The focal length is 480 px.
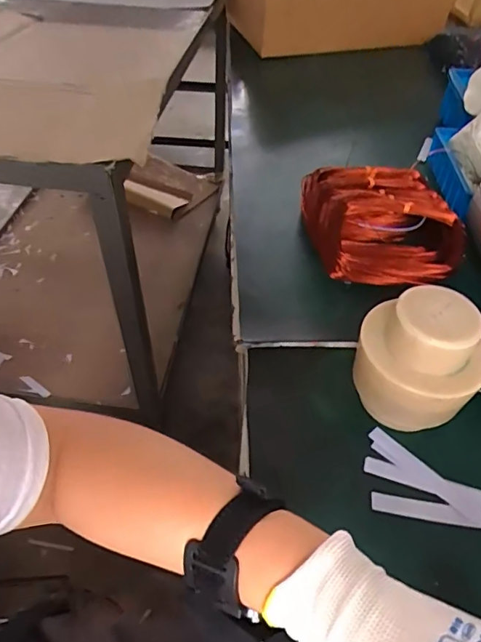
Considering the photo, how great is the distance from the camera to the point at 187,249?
1.384 meters

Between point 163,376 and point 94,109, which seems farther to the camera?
point 163,376

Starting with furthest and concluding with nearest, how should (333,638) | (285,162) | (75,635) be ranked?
(285,162) → (75,635) → (333,638)

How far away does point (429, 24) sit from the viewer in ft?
4.435

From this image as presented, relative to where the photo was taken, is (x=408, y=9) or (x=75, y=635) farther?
(x=408, y=9)

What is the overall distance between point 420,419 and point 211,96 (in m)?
2.279

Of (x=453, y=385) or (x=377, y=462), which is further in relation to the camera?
(x=377, y=462)

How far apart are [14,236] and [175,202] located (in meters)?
0.547

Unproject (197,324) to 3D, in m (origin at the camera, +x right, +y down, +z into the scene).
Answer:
(-0.141, 0.012, 1.589)

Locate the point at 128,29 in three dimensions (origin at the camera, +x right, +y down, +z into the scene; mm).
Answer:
(-261, -679, 1104)

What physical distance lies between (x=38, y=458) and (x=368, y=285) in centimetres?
43.6

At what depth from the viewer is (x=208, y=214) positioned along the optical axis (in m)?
1.668

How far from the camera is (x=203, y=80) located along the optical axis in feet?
7.131

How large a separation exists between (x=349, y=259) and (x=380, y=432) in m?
0.229

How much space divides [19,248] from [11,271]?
0.308 ft

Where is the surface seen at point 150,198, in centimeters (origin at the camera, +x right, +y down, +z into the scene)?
(-31.9, -43.5, 169.5)

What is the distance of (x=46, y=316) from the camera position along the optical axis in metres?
1.286

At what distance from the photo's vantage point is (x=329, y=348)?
0.535 m

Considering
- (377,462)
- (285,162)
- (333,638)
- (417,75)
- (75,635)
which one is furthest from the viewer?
(417,75)

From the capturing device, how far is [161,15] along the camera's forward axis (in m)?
1.098

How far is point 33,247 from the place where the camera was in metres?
1.567

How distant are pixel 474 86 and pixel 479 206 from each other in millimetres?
327

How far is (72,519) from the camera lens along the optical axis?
0.323m
